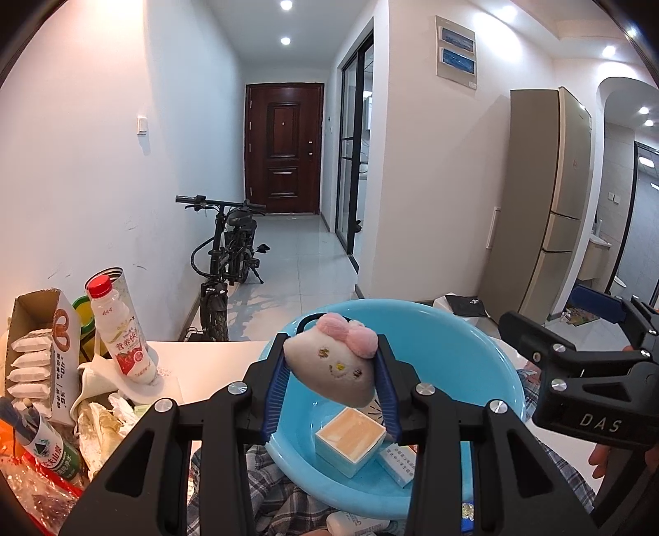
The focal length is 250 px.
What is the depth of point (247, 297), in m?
1.886
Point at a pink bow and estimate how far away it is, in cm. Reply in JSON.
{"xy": [358, 337], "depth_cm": 10.4}
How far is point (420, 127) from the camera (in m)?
1.215
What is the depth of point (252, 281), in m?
2.103
